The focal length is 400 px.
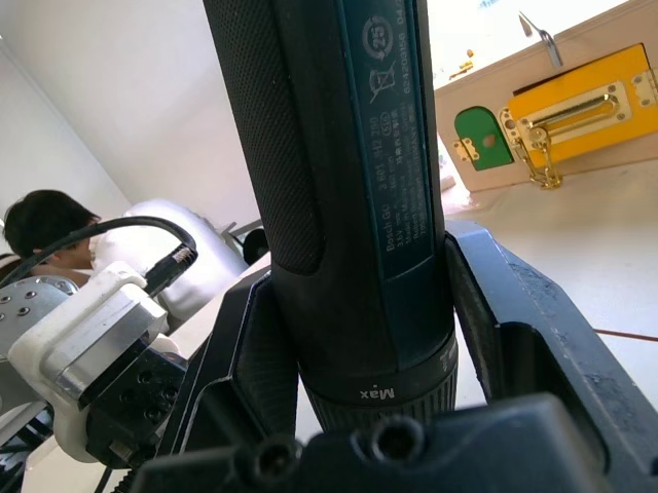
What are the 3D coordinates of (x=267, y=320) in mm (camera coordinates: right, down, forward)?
(-12, 15, 76)

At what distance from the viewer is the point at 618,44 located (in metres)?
0.316

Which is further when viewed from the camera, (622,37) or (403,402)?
(622,37)

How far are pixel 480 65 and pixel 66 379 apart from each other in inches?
16.42

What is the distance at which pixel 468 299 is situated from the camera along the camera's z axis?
0.066m

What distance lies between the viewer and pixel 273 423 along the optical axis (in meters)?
0.069

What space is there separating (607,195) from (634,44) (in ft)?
0.385

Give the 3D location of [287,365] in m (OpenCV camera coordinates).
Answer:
(-0.009, 0.025, 0.080)

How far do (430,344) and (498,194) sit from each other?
1.328 feet

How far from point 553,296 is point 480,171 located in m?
0.425

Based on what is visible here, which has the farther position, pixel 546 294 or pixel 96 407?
pixel 96 407

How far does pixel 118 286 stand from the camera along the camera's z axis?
0.520ft

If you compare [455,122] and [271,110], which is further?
[455,122]

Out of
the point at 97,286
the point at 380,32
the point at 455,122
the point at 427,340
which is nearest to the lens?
the point at 380,32

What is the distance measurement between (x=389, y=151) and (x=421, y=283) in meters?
0.025

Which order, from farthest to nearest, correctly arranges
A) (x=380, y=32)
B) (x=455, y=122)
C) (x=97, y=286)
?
(x=455, y=122) > (x=97, y=286) > (x=380, y=32)

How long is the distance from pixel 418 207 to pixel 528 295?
22 mm

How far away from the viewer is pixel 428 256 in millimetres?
72

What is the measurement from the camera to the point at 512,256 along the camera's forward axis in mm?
69

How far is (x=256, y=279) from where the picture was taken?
83mm

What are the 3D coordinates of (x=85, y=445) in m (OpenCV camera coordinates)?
(-0.108, 0.090, 0.175)

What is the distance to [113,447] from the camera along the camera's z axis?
0.572 ft

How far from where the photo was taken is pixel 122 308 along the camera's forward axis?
155 mm
